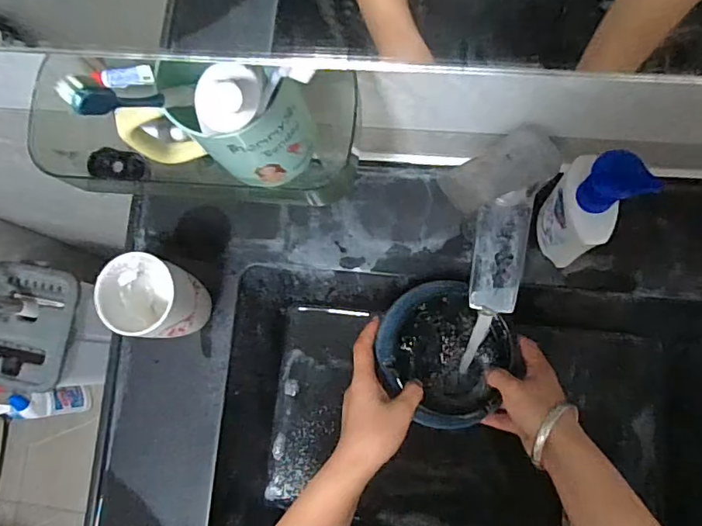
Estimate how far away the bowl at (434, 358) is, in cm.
50.4
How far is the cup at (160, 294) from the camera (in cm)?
50.9
